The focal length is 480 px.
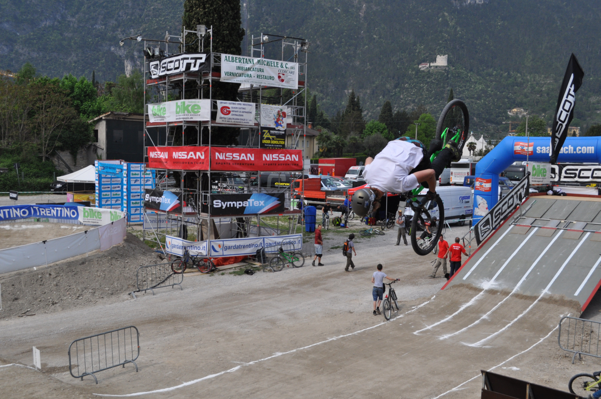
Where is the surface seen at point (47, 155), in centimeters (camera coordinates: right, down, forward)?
(-3303, -568, 6253)

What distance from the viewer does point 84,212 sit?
3203 centimetres

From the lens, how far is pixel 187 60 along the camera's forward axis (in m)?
24.5

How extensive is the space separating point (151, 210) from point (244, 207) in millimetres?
5813

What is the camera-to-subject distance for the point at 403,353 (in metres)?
14.1

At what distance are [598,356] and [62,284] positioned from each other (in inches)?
767

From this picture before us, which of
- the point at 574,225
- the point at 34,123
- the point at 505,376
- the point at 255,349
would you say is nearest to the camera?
the point at 505,376

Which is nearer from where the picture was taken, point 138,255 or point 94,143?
point 138,255

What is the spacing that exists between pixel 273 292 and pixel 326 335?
5690mm

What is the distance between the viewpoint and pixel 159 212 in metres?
26.7

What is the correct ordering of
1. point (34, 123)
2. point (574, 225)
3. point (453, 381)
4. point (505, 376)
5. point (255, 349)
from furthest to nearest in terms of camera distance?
point (34, 123) → point (574, 225) → point (255, 349) → point (453, 381) → point (505, 376)

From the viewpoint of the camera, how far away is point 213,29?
89.7ft

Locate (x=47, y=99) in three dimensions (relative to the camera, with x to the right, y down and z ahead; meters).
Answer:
(-32.47, -12.78, 61.47)

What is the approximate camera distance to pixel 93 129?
215ft

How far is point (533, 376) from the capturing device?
12531mm

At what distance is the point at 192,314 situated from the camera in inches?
713

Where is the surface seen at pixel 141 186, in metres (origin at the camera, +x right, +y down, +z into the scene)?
(-11.54, -0.91, 34.91)

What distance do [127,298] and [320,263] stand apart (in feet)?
33.7

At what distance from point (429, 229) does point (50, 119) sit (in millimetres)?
63557

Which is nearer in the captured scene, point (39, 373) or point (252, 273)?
point (39, 373)

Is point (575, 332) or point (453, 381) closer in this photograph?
point (453, 381)

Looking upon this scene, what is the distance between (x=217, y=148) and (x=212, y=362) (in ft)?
42.0

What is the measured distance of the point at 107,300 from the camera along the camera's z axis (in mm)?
19984
